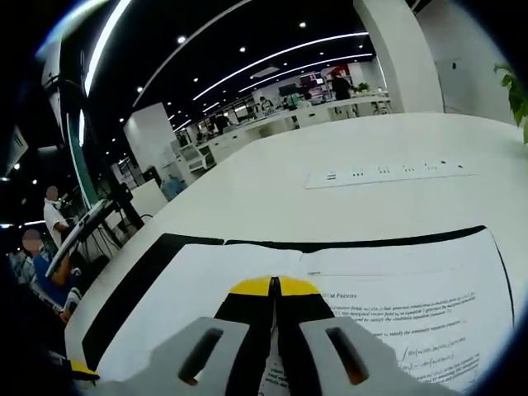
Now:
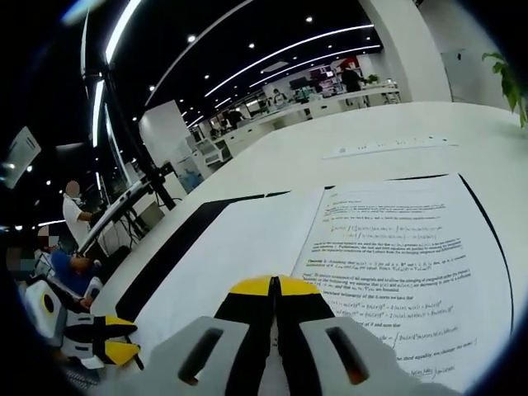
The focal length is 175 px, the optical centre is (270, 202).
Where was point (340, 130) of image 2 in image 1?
[329, 145]
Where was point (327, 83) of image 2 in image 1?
[316, 91]
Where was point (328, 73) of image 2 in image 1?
[318, 81]
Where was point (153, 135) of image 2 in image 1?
[140, 138]
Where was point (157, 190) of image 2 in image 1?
[125, 207]
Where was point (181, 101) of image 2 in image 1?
[169, 104]
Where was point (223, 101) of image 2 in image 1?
[212, 106]
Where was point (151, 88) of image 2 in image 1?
[139, 89]
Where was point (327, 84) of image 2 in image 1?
[317, 91]
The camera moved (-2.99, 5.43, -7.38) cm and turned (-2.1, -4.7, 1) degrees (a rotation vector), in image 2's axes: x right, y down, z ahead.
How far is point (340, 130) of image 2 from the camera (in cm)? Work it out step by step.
Match in image 1: (329, 145)
Lens distortion: too large to triangulate
Estimated depth ≈ 46.2 cm
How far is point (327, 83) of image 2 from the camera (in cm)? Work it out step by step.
Match in image 1: (316, 91)
Lens distortion: too large to triangulate
Estimated depth ≈ 367.6 cm
